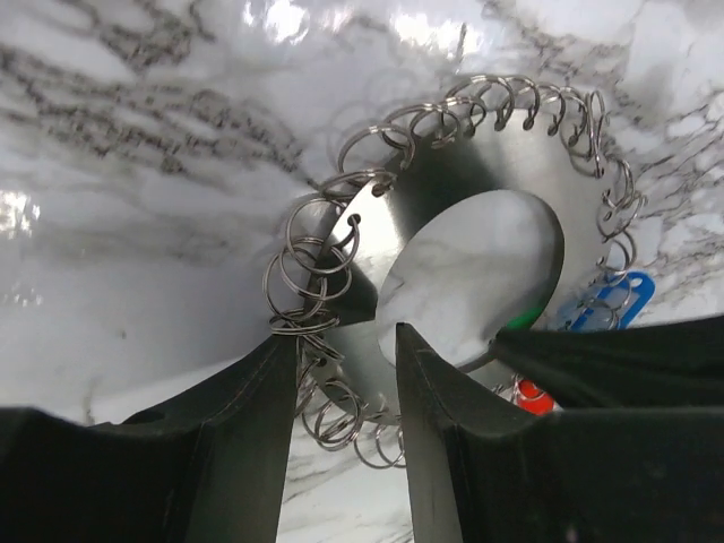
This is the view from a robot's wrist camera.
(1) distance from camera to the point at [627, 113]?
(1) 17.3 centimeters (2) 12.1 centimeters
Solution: (1)
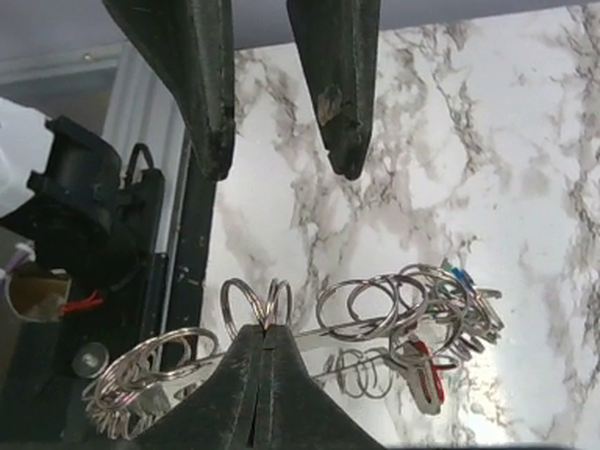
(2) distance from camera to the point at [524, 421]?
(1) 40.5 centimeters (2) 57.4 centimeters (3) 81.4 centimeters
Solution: (1)
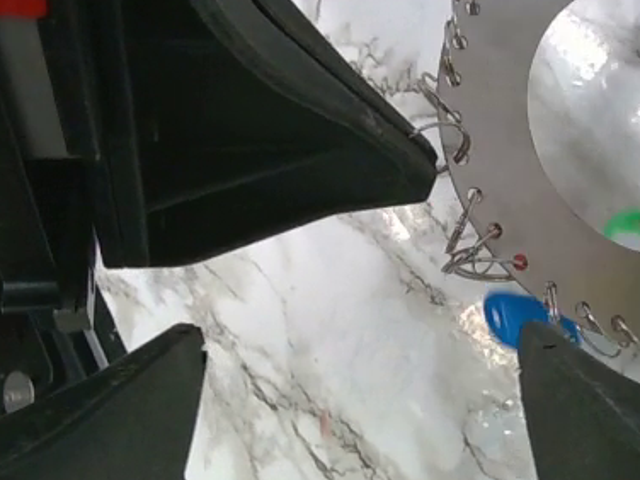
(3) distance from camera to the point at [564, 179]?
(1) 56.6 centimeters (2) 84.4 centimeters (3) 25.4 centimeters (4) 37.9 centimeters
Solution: (3)
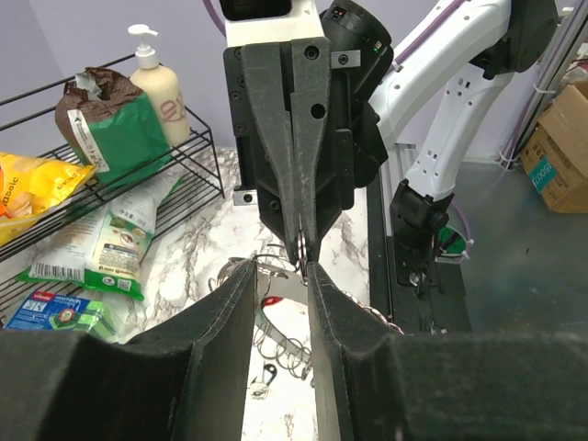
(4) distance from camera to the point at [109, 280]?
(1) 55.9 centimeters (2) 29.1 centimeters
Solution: (1)
